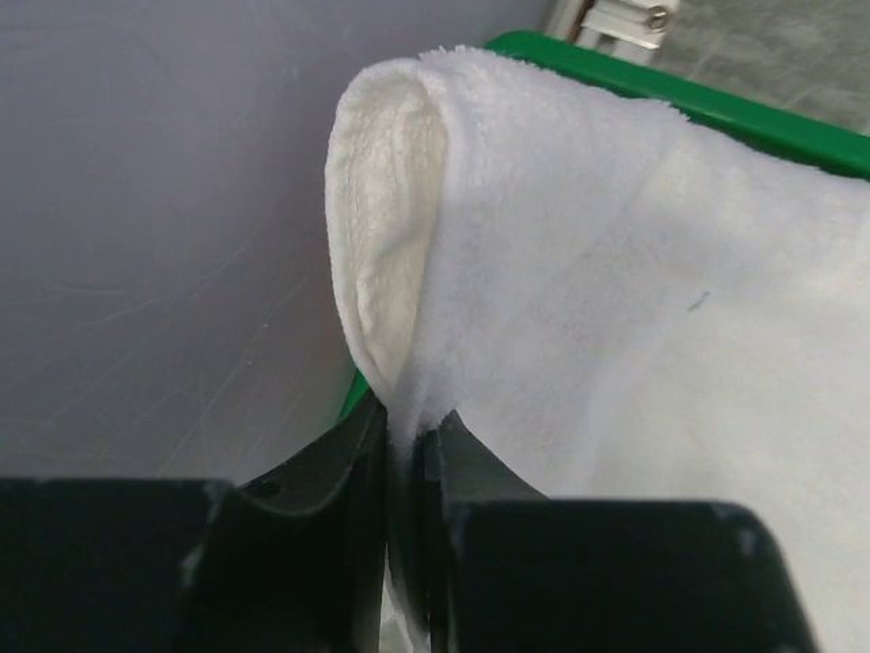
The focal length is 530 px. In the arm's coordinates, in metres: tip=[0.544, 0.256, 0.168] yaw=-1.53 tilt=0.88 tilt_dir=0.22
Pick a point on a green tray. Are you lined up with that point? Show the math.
Green tray: at (778, 132)
Going straight down, the gripper lands at: (457, 369)
Error right in the image ≈ 0.121 m
Error up in the image ≈ 0.091 m
Image right, in the arm's axes = (cos(yaw), sin(yaw)) = (cos(-1.53), sin(-1.53)) = (0.041, -0.999)
Image up, in the arm's axes = (-sin(yaw), cos(yaw)) = (0.999, 0.041)
Move = error right × image right + error up × image up = 0.121 × (0.041, -0.999) + 0.091 × (0.999, 0.041) = (0.096, -0.117) m
Target = tip + move = (0.544, 0.256) + (0.096, -0.117) = (0.640, 0.139) m
Length of the move = √(0.096² + (-0.117)²) = 0.151 m
Lined up (within 0.02 m)? 0.151 ≥ 0.02, so no
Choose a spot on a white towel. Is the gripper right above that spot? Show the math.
White towel: at (630, 291)
Going straight down, the gripper lands at: (457, 369)
Error right in the image ≈ 0.066 m
Error up in the image ≈ 0.030 m
Image right, in the arm's axes = (cos(yaw), sin(yaw)) = (cos(-1.53), sin(-1.53)) = (0.041, -0.999)
Image up, in the arm's axes = (-sin(yaw), cos(yaw)) = (0.999, 0.041)
Move = error right × image right + error up × image up = 0.066 × (0.041, -0.999) + 0.030 × (0.999, 0.041) = (0.033, -0.065) m
Target = tip + move = (0.544, 0.256) + (0.033, -0.065) = (0.577, 0.191) m
Length of the move = √(0.033² + (-0.065)²) = 0.073 m
Lined up (within 0.02 m)? 0.073 ≥ 0.02, so no
